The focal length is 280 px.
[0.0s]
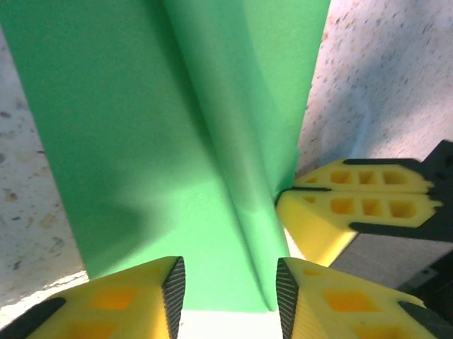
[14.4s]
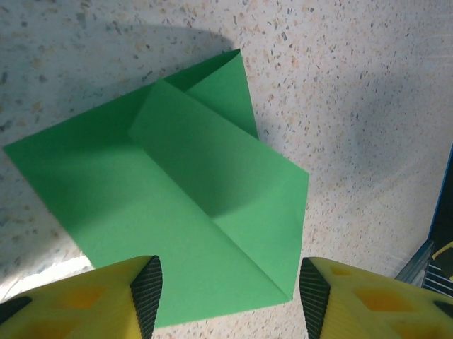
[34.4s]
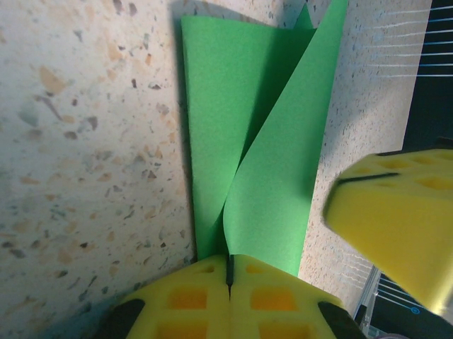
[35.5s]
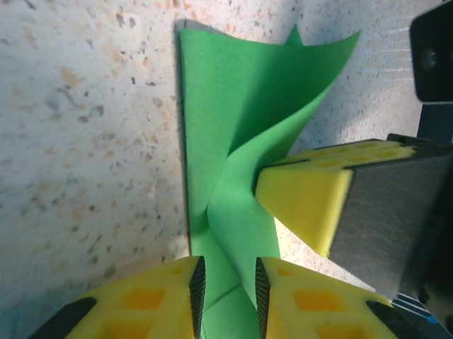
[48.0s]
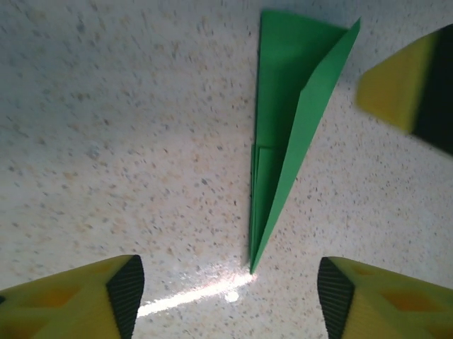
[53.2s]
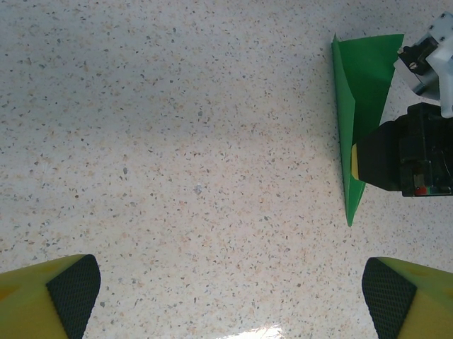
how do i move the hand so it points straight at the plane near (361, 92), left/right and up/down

150 mm to the right and 9 mm up.

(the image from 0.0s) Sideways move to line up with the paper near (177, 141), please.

That's 17 mm to the left.

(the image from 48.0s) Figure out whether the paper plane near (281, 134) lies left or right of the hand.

It's right for the paper plane near (281, 134).

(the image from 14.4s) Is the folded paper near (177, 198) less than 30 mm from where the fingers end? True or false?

false

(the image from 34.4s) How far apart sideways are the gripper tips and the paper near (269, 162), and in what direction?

Just about 13 mm to the right.

